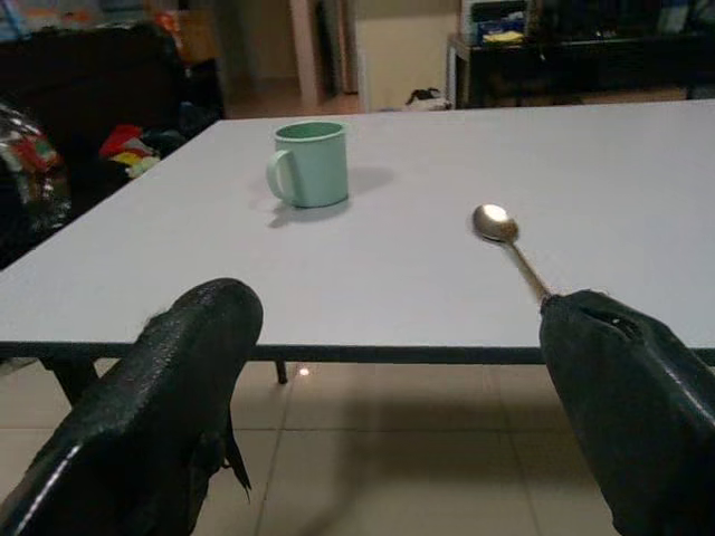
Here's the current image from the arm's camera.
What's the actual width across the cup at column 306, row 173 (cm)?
roughly 8.4 centimetres
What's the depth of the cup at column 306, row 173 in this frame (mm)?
Its depth is about 480 millimetres.
